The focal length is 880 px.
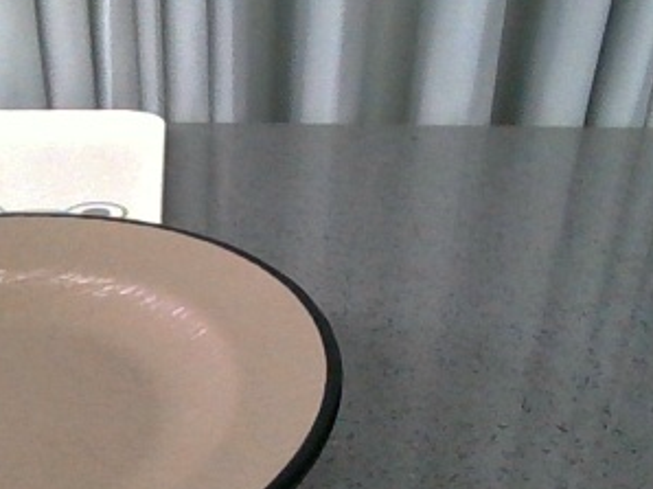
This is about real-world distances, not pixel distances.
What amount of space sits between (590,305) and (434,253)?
0.278 ft

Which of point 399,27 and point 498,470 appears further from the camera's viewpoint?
point 399,27

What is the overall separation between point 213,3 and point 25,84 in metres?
0.15

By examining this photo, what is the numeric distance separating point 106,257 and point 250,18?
38.0 centimetres

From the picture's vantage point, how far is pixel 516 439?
317 mm

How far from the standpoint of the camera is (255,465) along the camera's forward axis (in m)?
0.22

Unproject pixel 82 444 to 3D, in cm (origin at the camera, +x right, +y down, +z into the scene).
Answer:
(-7.8, 6.4, 26.9)

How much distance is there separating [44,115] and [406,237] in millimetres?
307

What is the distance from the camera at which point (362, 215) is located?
51.9 cm

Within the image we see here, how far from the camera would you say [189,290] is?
31.5cm

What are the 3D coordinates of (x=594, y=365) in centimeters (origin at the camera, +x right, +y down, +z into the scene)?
(11.0, 5.1, 37.3)

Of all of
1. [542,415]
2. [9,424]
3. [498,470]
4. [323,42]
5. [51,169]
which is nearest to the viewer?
[9,424]

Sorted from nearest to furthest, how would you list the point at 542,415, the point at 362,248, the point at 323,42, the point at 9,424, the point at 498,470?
the point at 9,424, the point at 498,470, the point at 542,415, the point at 362,248, the point at 323,42

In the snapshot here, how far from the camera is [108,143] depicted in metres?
0.60

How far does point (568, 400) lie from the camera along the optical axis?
346 millimetres

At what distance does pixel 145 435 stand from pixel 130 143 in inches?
14.39

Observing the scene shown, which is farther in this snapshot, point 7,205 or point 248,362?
point 7,205

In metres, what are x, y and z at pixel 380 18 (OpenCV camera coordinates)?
(0.038, -0.171, 0.710)

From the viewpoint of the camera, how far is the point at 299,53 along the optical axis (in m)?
0.70

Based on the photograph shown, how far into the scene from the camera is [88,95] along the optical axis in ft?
2.19

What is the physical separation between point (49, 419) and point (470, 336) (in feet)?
0.62

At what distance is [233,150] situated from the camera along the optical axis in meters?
0.61
